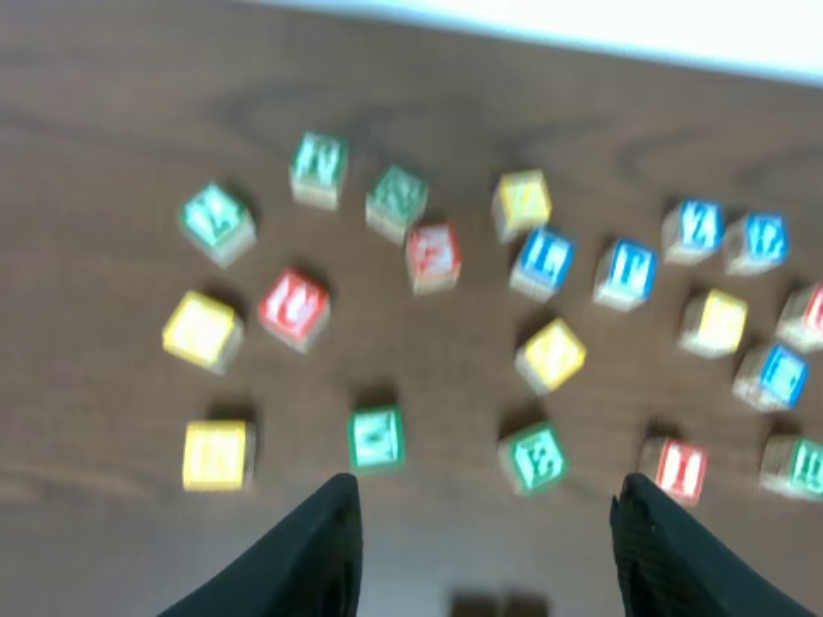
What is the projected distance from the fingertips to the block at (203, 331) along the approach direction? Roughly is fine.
205 mm.

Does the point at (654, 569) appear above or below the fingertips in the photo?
The point at (654, 569) appears below the fingertips in the photo.

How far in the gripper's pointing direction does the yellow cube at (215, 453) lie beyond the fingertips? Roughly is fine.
The yellow cube at (215, 453) is 164 mm ahead.

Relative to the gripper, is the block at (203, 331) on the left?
Yes

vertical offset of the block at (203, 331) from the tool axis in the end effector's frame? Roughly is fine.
For the arm to point straight at the block at (203, 331), its up/down shift in gripper coordinates is 77 mm down.

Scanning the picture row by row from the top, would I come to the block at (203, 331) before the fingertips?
Yes.

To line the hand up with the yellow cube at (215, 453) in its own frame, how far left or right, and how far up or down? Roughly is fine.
It's 145 mm to the left and 130 mm down in the gripper's frame.

